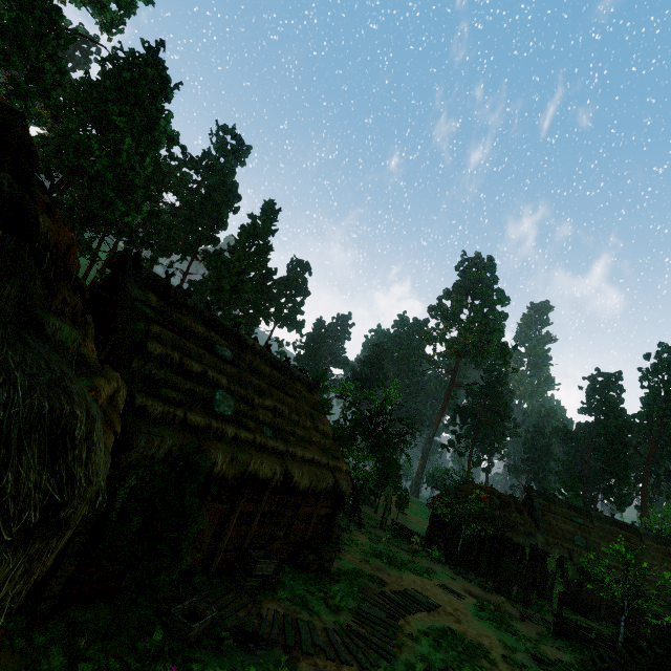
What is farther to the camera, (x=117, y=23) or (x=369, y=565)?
(x=117, y=23)

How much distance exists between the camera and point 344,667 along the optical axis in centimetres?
829

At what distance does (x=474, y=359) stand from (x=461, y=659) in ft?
196

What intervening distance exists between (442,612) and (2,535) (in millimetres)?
18264

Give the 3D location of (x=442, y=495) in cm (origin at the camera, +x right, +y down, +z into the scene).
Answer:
(987, 1469, 3083)

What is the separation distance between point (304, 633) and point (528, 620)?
16733mm

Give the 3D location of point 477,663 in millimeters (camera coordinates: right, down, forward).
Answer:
(4757, 10971, 11234)

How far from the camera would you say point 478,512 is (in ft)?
87.0

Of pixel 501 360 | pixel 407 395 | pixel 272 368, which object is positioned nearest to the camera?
pixel 272 368

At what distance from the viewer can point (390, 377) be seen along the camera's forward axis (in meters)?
77.6

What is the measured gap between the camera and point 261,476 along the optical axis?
10.9 m

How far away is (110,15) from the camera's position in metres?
37.1

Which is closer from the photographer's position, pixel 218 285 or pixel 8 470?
pixel 8 470

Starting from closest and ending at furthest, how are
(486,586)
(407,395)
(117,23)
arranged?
(486,586) < (117,23) < (407,395)

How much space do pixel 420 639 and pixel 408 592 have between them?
4106 mm

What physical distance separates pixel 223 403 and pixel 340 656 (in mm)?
7290

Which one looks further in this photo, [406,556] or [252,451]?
[406,556]

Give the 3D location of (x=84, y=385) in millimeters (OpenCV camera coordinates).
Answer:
(-2064, 409, 2758)

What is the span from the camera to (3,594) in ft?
5.84

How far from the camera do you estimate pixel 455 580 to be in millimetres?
20750

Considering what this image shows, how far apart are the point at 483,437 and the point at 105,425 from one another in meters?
69.4

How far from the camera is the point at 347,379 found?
220 ft

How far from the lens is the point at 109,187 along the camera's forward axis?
30.3 m
